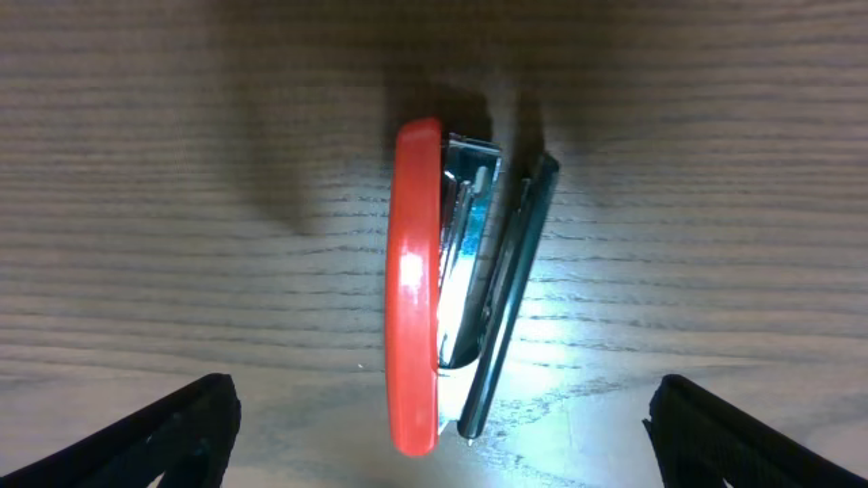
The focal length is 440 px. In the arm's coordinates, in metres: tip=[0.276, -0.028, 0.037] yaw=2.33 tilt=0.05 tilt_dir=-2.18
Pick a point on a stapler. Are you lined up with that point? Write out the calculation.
Stapler: at (453, 302)
Spot straight below the gripper: (436, 326)
Gap right in the image: about 0.004 m
Gap up in the image: about 0.006 m
Image right, in the arm's axes = (cos(yaw), sin(yaw)) = (cos(2.33), sin(2.33)) = (-0.688, 0.725)
Image up, in the arm's axes = (-sin(yaw), cos(yaw)) = (-0.725, -0.688)
Move = gap right * image right + gap up * image up = 0.004 * (-0.688, 0.725) + 0.006 * (-0.725, -0.688) = (-0.007, -0.001) m
Target = tip + move = (0.276, -0.028) + (-0.007, -0.001) = (0.269, -0.029) m
Length of the move = sqrt((-0.007)^2 + (-0.001)^2) = 0.007 m
Lined up (within 0.02 m)? 0.007 < 0.02, so yes
